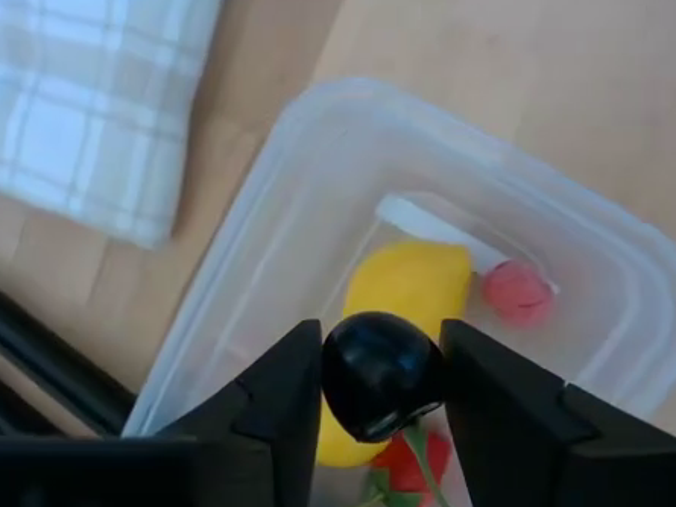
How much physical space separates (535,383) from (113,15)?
21.6cm

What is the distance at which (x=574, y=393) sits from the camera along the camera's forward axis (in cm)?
7.1

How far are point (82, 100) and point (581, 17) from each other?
207 mm

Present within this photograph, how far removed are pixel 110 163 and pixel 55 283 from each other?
10.2 cm

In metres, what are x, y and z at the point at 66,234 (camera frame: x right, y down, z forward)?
(-0.152, -0.011, 0.269)

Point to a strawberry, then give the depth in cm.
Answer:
(407, 465), 19.6 cm

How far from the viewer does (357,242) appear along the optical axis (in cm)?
22.1

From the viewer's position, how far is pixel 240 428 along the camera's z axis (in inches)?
2.36

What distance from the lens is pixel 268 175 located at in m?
0.232

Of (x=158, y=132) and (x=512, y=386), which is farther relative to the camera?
(x=158, y=132)

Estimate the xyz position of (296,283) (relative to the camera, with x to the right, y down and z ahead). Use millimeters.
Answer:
(-19, 14, 230)

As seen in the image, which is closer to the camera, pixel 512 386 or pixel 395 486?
pixel 512 386

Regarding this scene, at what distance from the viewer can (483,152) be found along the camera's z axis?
0.204 meters

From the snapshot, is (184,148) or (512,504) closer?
(512,504)

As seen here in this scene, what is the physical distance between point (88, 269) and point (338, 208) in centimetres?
14.6

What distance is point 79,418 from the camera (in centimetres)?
25.7

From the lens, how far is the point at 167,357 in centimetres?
25.4

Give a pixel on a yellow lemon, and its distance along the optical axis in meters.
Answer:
(403, 284), 0.171 meters

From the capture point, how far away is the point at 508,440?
0.201 ft

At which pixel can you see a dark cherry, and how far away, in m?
(375, 371), 0.089 m
